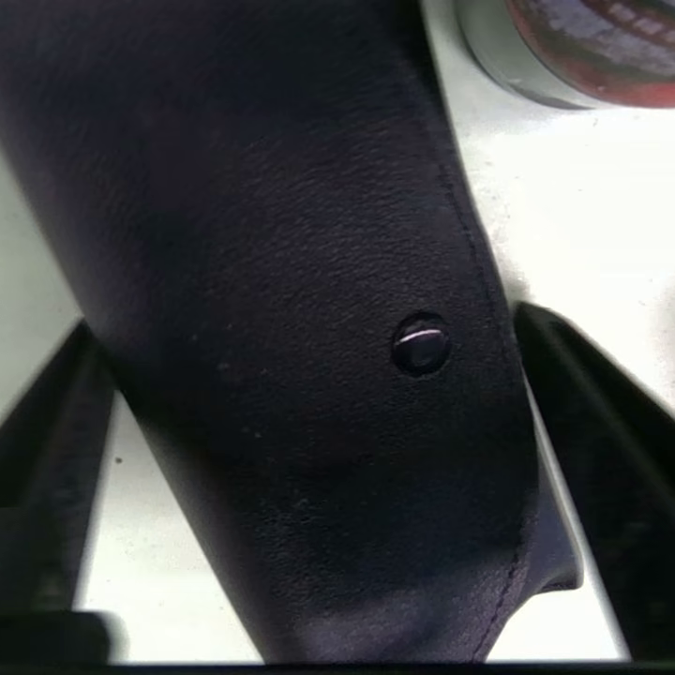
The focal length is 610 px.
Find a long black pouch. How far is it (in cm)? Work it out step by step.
Pixel: (271, 281)
Edges: (113, 375), (469, 197)
Size in the image = √((469 − 113)² + (375 − 197)²) = 398 px
True size ≈ 6.1 cm
Depth = focal length × true size / size in the image = 610 × 6.1 / 398 = 9.3 cm
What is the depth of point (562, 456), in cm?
10.4
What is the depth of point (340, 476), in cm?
9.6
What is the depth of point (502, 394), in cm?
9.8
